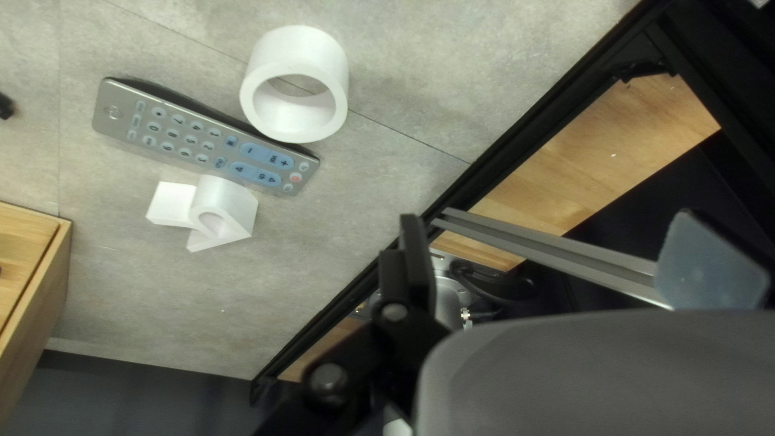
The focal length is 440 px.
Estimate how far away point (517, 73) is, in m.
0.302
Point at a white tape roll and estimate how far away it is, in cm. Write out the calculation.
Location: (295, 55)
Edge pixels: (291, 142), (297, 25)
Apparent span = sqrt((297 - 291)^2 + (142 - 25)^2) = 117 px
Physical span: about 7.3 cm
Depth = focal length * physical span / apparent span = 440 * 7.3 / 117 = 27.5 cm
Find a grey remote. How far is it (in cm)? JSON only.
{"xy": [193, 144], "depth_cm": 31.3}
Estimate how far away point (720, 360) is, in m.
0.076
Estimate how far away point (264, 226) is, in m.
0.431
